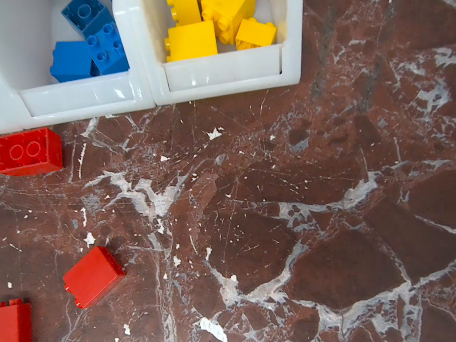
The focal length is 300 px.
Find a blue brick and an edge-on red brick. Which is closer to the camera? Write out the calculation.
Blue brick: at (85, 12), depth ≈ 28.2 cm
Edge-on red brick: at (91, 278), depth ≈ 24.9 cm
Depths: 24.9 < 28.2
Closer: edge-on red brick
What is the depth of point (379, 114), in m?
0.258
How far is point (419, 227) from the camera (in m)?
0.241
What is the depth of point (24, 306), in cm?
26.1
